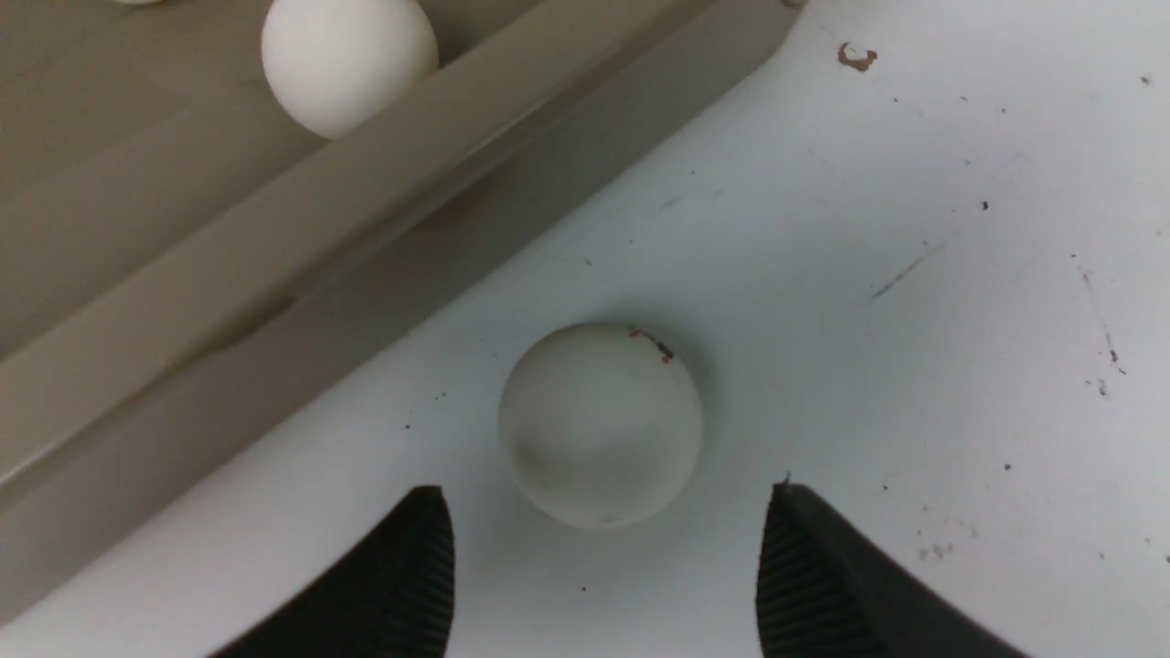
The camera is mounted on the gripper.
(1) how wide would u say the white table tennis ball seen at x=599, y=405 is
Measure in centimetres. A rough figure will do.
Solution: Approx. 4 centimeters.
